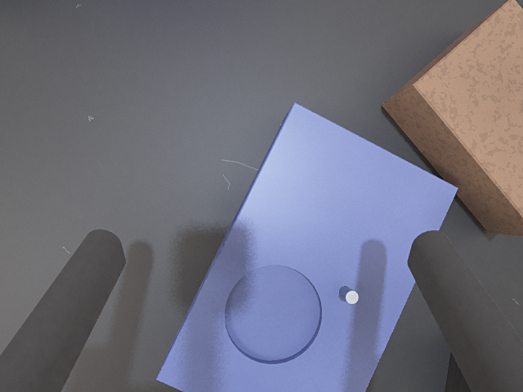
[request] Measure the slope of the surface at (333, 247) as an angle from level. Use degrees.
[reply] 0 deg
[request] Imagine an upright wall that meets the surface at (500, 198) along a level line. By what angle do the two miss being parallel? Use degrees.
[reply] 1 deg
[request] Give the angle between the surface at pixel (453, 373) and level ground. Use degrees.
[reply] 90 deg
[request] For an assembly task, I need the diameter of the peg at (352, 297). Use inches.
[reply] 0.2 inches
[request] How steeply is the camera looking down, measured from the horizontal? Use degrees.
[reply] 85 deg
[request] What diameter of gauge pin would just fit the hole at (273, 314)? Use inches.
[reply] 1.6 inches
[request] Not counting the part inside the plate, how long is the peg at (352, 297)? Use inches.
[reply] 0.3 inches
